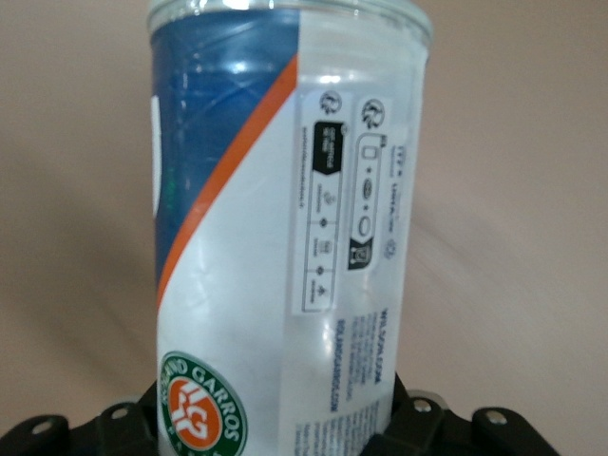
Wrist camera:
Q: Estimate the camera's range to point <352, 426>. Report lengths in cm.
A: 9.1
Q: How far is it from the can located at <286, 218> over to point <104, 389>? Report lengths in cm.
A: 29.4
Q: depth check: point <465, 322> vs point <391, 367>, which is farther
A: point <465, 322>
